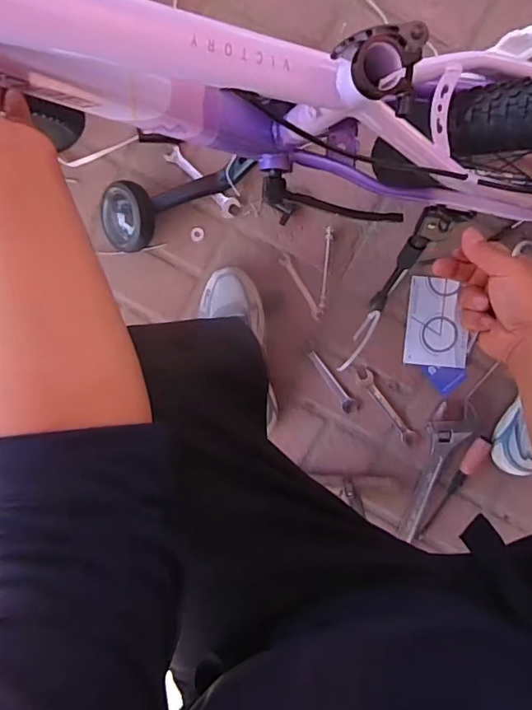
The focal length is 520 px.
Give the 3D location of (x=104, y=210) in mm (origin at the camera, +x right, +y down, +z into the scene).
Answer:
(-257, -229, 822)

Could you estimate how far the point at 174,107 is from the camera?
0.457 m

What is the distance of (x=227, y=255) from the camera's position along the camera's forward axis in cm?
86.4

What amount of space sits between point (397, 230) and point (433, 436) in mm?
342

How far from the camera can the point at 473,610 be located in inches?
16.32

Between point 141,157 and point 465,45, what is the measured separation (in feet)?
1.750

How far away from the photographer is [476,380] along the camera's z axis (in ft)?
2.748

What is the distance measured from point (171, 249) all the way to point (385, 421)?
0.457 metres

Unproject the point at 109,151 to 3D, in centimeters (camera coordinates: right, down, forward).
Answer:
(-25.6, -33.1, 84.5)

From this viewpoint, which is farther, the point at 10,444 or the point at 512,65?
the point at 512,65

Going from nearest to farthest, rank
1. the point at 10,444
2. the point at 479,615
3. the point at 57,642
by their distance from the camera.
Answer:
the point at 57,642 → the point at 10,444 → the point at 479,615

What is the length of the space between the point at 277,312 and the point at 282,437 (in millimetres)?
210

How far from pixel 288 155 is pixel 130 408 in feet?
1.240

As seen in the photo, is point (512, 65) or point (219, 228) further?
point (219, 228)

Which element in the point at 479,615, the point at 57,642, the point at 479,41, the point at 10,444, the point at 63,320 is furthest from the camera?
the point at 479,41

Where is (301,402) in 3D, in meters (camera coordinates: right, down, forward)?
(0.061, 0.080, 0.878)

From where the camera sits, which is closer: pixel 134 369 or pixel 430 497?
pixel 134 369

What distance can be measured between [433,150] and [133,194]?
48.1 cm

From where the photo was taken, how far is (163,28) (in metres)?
0.338

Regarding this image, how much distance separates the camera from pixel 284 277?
0.856 meters

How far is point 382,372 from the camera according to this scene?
86.1 cm

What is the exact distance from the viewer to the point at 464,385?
0.844m

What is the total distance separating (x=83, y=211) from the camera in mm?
862
